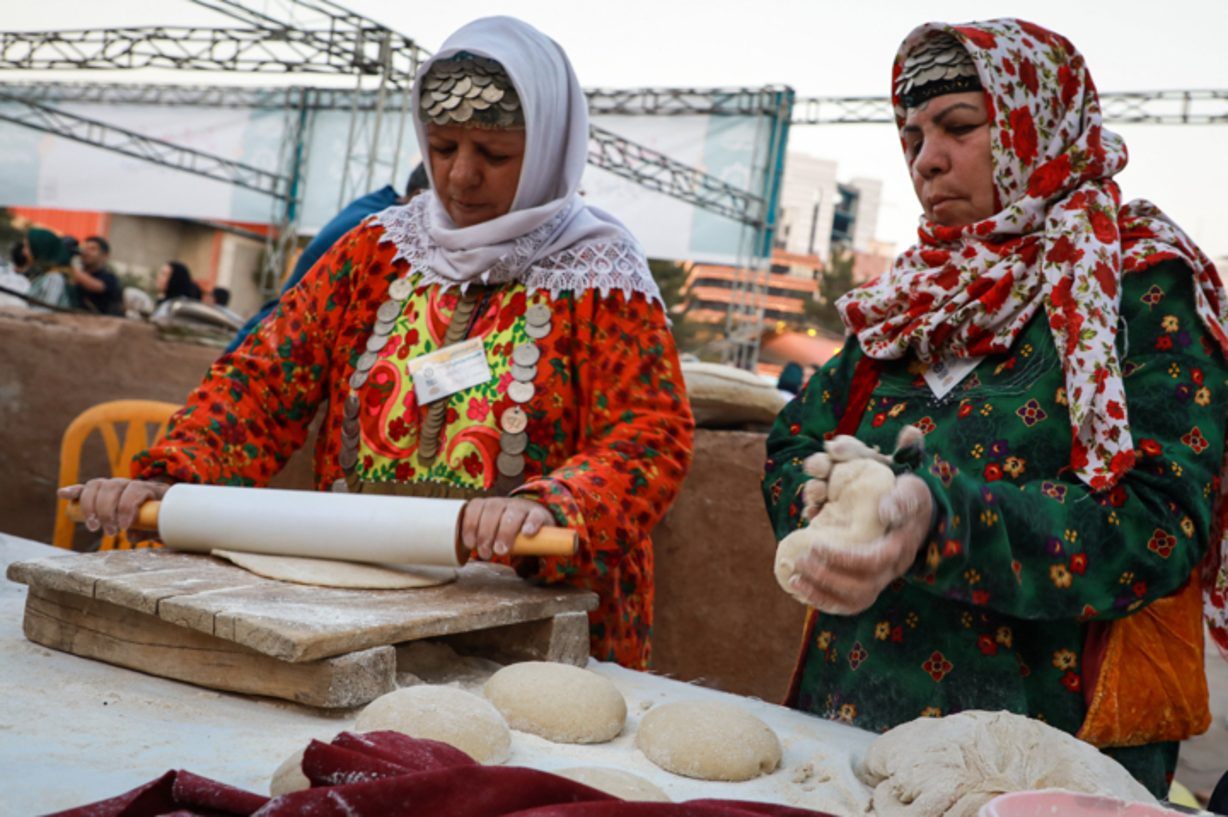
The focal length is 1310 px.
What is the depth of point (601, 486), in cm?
143.3
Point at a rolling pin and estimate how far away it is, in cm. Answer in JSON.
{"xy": [324, 524], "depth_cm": 137.5}
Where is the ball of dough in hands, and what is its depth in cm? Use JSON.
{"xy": [839, 504], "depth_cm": 104.9}
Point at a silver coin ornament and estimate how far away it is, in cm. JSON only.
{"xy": [469, 94], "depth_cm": 158.2}
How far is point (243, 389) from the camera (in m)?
1.651
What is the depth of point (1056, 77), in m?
1.378
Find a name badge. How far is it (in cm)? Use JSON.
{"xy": [449, 370], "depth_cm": 157.2}
